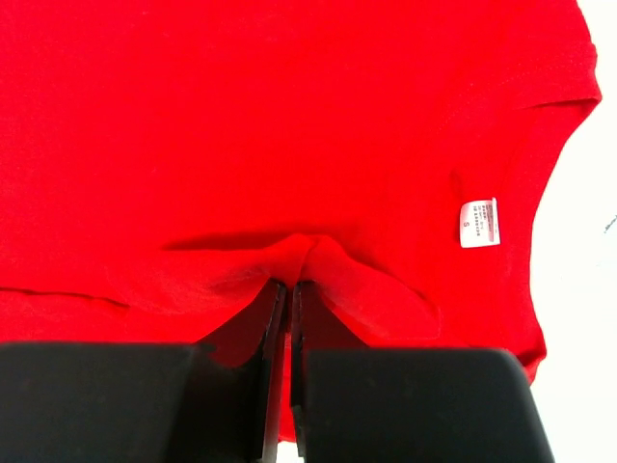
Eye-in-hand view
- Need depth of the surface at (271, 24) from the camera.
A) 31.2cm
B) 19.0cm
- B) 19.0cm
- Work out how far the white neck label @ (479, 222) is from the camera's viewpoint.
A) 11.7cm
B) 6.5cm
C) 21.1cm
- C) 21.1cm
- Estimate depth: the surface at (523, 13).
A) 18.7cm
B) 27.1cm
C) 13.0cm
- A) 18.7cm
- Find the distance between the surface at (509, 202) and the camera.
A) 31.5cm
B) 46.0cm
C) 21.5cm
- C) 21.5cm
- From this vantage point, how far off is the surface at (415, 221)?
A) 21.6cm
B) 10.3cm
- A) 21.6cm
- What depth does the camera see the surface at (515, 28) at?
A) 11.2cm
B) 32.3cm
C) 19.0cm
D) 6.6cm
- C) 19.0cm
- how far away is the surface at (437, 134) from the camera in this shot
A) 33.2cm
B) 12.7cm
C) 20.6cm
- C) 20.6cm
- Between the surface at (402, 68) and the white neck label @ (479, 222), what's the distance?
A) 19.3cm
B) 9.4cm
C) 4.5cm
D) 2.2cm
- B) 9.4cm
